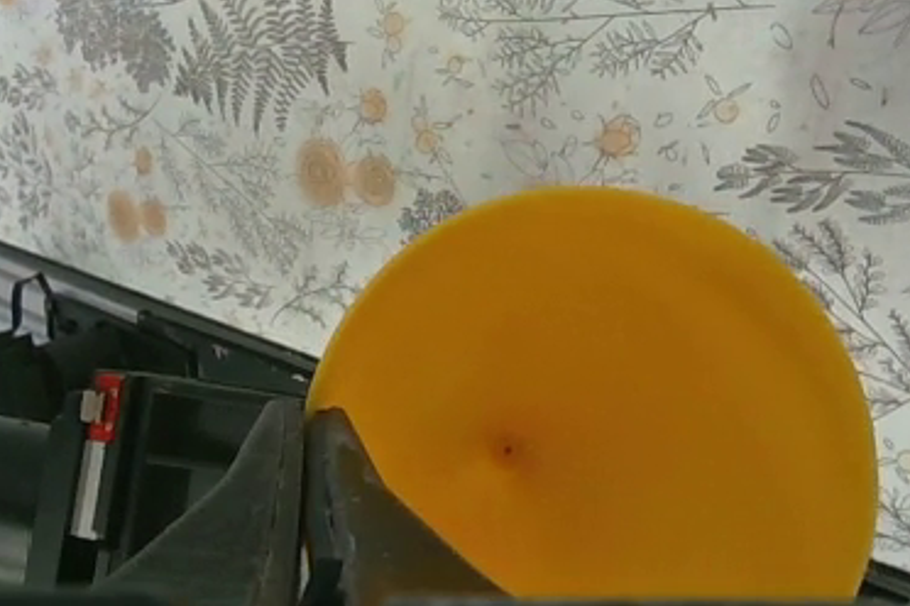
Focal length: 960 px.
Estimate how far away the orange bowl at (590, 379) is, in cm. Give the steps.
Physical size ≈ 8.4 cm
Opposite edges: (311, 393), (859, 393)
Size in pixels = 859 - 311 = 548 px
Depth = focal length * physical size / size in pixels = 960 * 8.4 / 548 = 14.7 cm
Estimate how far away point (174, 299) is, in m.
0.680
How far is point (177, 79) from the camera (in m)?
0.615
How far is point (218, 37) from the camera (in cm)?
57.8
